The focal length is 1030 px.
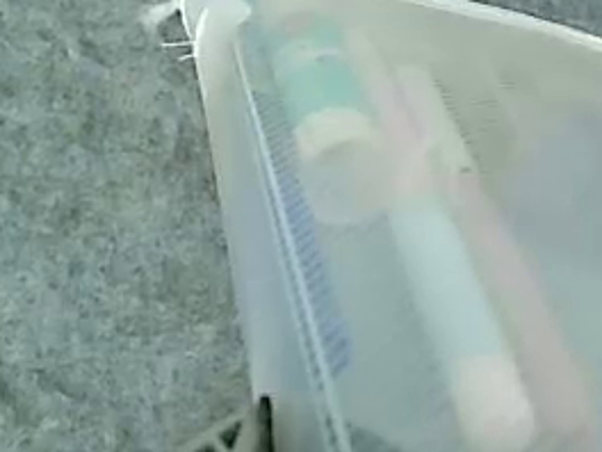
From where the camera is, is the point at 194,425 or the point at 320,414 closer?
the point at 320,414

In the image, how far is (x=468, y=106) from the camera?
0.859 ft

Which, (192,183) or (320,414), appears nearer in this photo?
(320,414)

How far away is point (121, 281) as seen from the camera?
24.8 centimetres

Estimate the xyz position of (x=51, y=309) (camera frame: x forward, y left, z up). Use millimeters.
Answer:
(244, 58, -20)

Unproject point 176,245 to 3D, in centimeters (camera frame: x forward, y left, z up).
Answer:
(25.2, 3.0, -0.5)

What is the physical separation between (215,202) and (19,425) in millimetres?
70

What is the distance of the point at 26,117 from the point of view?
25.0cm

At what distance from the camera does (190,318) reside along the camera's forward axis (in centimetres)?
24.9

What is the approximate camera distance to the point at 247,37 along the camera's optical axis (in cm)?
24.3

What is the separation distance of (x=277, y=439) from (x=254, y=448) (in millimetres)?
10

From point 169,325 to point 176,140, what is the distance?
0.045 m

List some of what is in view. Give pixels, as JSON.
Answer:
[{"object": "stationery", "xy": [445, 295]}]

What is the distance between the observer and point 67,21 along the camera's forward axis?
0.256 m

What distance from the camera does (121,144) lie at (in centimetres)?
25.3

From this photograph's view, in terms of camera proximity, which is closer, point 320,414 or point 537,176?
point 320,414

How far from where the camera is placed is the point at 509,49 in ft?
0.919
